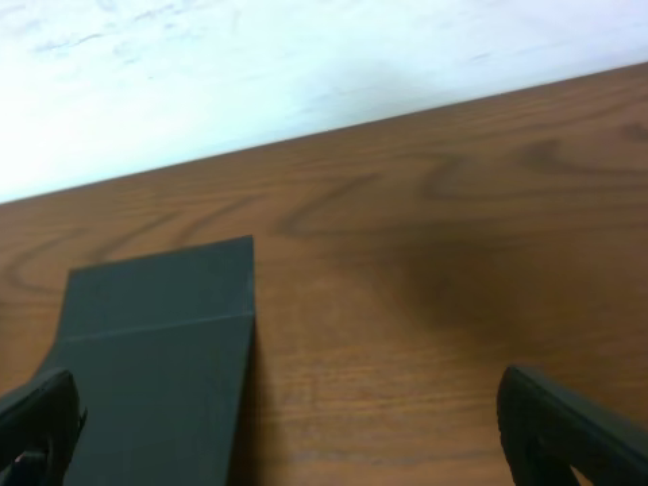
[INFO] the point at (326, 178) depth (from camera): 42 cm
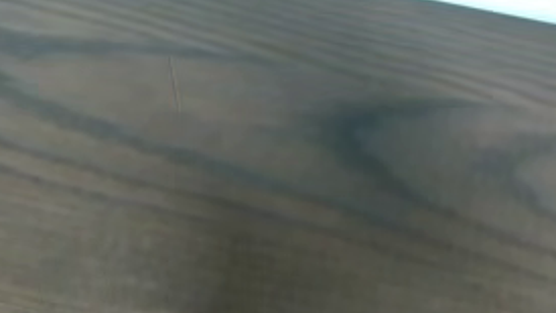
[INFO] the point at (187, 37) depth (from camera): 36 cm
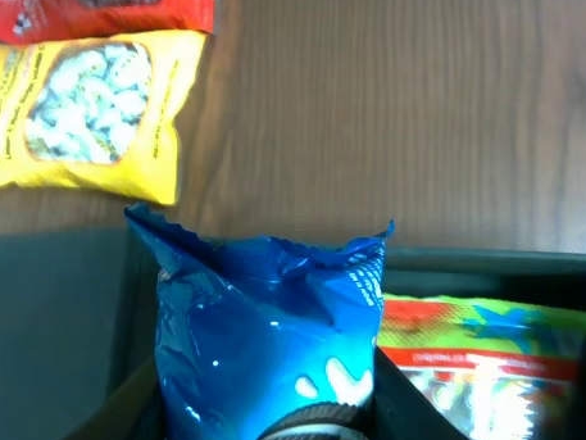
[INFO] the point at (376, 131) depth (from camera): 23 cm
